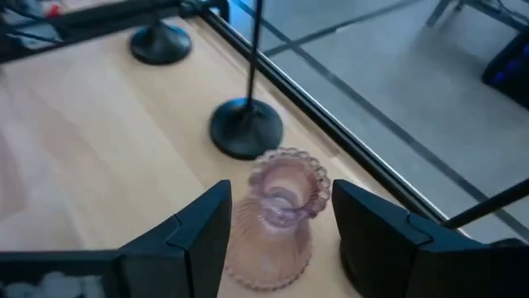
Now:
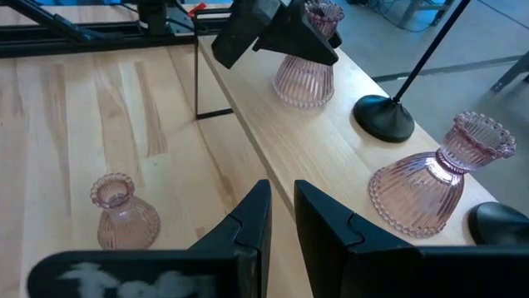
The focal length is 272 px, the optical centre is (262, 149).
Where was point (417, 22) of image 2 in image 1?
out of view
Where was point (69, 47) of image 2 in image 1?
out of view
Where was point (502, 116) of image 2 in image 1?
[440, 51]
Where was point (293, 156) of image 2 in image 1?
[116, 219]
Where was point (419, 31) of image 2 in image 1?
out of view
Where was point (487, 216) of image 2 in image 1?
hidden
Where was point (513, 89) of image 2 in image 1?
[447, 19]
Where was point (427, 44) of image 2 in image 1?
out of view
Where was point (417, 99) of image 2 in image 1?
[360, 48]
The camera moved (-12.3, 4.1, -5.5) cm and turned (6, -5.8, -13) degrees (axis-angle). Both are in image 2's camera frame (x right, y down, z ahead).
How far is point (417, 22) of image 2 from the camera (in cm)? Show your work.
Same point in image 1: out of view, so can't triangulate
Estimated depth ≈ 309.1 cm
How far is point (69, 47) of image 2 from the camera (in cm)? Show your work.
Same point in image 1: out of view, so can't triangulate
Estimated depth ≈ 49.4 cm
